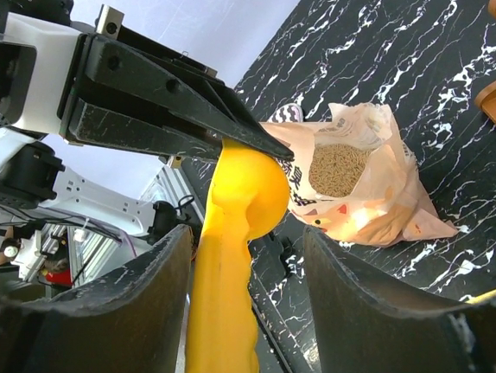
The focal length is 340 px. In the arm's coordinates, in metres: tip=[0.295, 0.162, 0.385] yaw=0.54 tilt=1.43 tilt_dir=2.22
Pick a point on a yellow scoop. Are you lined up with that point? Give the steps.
Yellow scoop: at (248, 194)
Spot straight below the gripper: (249, 233)
Error right in the picture: about -0.013 m
Error up in the picture: about 0.030 m
Picture right, in the arm's axes = (cos(yaw), sin(yaw)) = (cos(0.54), sin(0.54)) = (0.858, 0.514)
Picture up, in the arm's axes = (-sin(yaw), cos(yaw)) = (-0.514, 0.858)
Move = error right * picture right + error up * picture up = -0.013 * (0.858, 0.514) + 0.030 * (-0.514, 0.858) = (-0.027, 0.019) m
Target = tip + move = (0.295, 0.162) + (-0.027, 0.019) = (0.268, 0.181) m
Distance to move = sqrt((-0.027)^2 + 0.019^2) = 0.033 m
Lined up (within 0.02 m)? 0.033 >= 0.02, so no
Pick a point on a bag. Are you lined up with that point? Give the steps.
Bag: at (389, 209)
Spot straight below the gripper: (249, 233)
Error right in the picture: about -0.010 m (as if seen from straight overhead; perspective puts the point's pixel right of the landing spot)
Error up in the picture: about 0.112 m
Picture right, in the arm's axes = (cos(yaw), sin(yaw)) = (cos(0.54), sin(0.54)) = (0.858, 0.514)
Picture up, in the arm's axes = (-sin(yaw), cos(yaw)) = (-0.514, 0.858)
Move = error right * picture right + error up * picture up = -0.010 * (0.858, 0.514) + 0.112 * (-0.514, 0.858) = (-0.066, 0.091) m
Target = tip + move = (0.295, 0.162) + (-0.066, 0.091) = (0.229, 0.253) m
Distance to move = sqrt((-0.066)^2 + 0.091^2) = 0.112 m
Lined up (within 0.02 m)? 0.112 >= 0.02, so no
